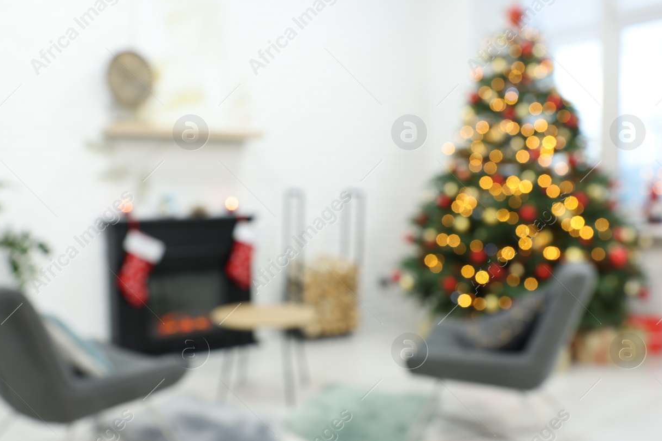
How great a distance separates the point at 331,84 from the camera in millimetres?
5302

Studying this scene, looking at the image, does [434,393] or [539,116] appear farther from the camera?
[539,116]

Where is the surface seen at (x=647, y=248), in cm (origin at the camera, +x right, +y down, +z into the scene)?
(231, 21, 475)

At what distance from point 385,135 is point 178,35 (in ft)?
6.71

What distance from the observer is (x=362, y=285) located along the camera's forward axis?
5.53 metres

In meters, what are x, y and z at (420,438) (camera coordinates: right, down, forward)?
(0.42, 1.04, 3.01)

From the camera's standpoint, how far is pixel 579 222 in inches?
167

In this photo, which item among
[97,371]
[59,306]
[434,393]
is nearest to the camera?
[97,371]

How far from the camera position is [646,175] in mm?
5086

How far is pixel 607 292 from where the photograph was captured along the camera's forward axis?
423 centimetres

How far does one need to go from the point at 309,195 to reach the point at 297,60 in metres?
1.08

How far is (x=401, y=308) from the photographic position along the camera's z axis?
584cm

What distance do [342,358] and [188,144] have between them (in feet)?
6.20

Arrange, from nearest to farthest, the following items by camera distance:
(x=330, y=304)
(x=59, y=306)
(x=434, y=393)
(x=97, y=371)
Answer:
(x=97, y=371) < (x=434, y=393) < (x=59, y=306) < (x=330, y=304)

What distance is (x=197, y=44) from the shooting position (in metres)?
4.54

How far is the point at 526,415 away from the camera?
336 cm

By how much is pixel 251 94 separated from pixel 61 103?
55.4 inches

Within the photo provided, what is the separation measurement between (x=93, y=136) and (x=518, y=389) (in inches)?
121

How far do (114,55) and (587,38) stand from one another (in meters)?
3.77

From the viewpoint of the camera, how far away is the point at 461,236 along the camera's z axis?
14.7 feet

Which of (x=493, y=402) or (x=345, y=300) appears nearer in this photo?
(x=493, y=402)

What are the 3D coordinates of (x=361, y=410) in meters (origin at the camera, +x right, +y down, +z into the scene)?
(0.16, 1.01, 3.34)

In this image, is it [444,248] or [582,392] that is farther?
[444,248]
